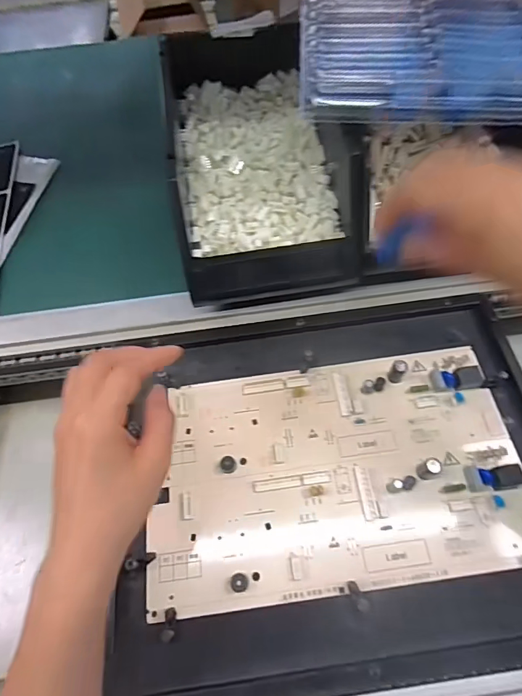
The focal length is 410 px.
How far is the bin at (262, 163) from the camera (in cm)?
40.4
